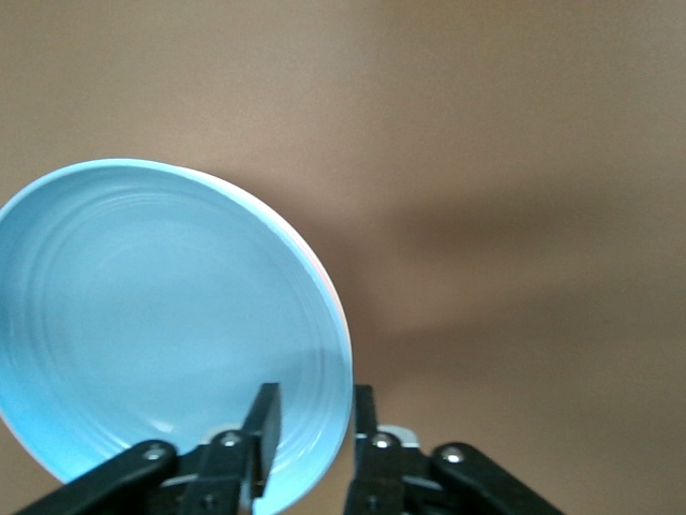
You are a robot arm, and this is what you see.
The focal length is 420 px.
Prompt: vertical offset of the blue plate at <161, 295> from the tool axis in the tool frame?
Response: Up by 0.031 m.

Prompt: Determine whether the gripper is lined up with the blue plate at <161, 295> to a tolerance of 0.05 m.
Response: No.

